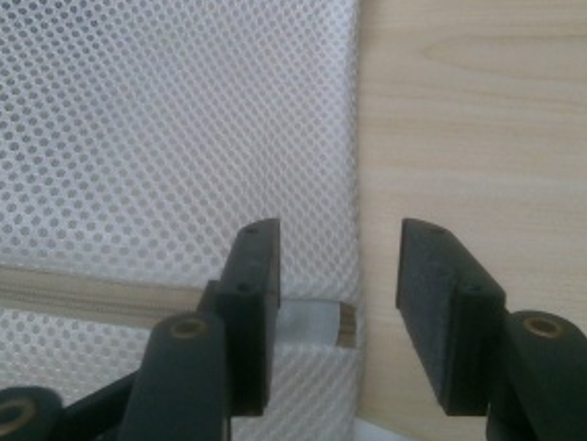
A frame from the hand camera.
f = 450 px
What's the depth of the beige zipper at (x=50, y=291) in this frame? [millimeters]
roughly 145 mm
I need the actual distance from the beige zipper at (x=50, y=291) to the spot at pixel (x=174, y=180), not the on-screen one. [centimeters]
roughly 5.6 cm
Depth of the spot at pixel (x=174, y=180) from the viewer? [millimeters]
roughly 168 mm
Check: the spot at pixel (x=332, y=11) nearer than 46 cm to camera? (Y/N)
Y
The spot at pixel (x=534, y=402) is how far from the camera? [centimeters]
roughly 5.7 cm
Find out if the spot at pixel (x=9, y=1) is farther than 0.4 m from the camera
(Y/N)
N
